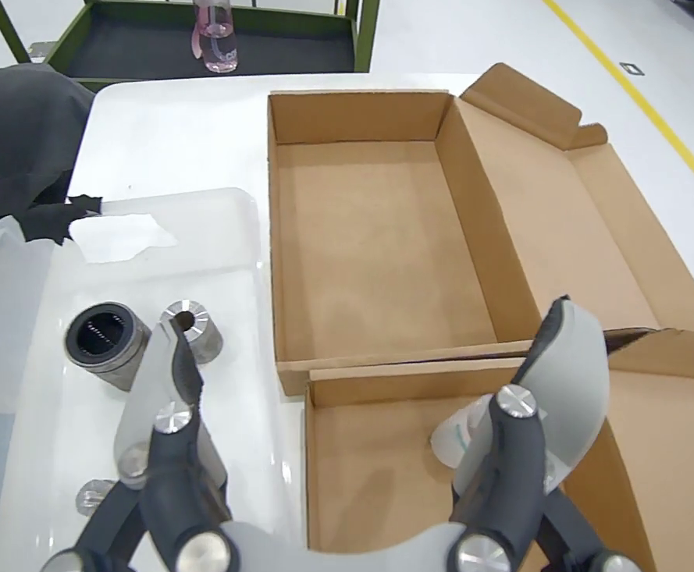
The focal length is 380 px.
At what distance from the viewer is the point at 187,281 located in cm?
37.4

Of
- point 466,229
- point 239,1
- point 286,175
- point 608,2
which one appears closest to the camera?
point 466,229

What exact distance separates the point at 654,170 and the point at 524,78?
1501 mm

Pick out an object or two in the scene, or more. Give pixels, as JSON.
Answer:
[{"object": "bearing", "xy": [102, 348]}]

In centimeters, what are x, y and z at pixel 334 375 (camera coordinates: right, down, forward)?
(-1.0, 6.4, 26.4)

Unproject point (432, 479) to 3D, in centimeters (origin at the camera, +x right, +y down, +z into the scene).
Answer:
(6.8, 15.8, 29.1)

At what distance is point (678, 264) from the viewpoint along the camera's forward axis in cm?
41.1

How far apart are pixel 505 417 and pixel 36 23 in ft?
8.241

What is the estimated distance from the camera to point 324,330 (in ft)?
1.158

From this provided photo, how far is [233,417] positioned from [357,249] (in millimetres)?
204

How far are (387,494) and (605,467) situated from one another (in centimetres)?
16.5

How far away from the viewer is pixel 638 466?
0.798ft

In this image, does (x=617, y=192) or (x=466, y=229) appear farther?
(x=617, y=192)

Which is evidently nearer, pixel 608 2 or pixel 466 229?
pixel 466 229

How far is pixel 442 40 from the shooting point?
6.103ft

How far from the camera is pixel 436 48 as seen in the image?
181.1 cm

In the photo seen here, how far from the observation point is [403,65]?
5.598ft

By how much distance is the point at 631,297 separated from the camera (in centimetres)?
38.8
